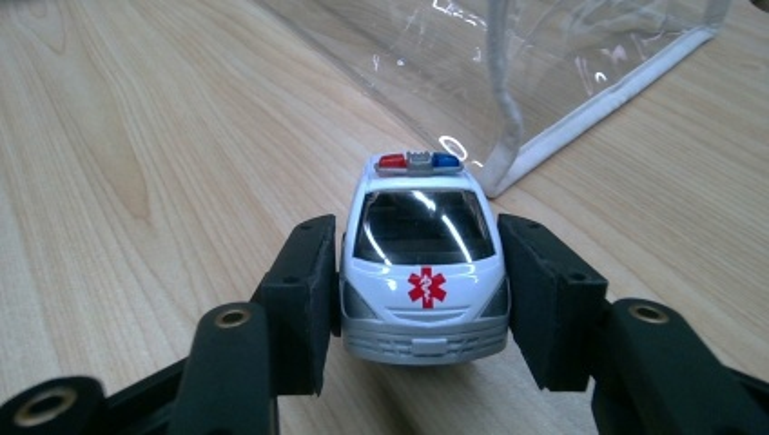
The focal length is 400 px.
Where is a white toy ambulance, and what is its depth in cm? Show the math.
Pixel: (421, 263)
Edge pixels: (341, 255), (504, 261)
Apparent span = sqrt((504 - 341)**2 + (261 - 255)**2) = 163 px
Actual span ~ 3.4 cm
Depth = focal length * actual span / apparent span = 400 * 3.4 / 163 = 8.3 cm
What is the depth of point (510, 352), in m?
0.12
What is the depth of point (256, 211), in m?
0.16
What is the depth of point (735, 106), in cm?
19.7
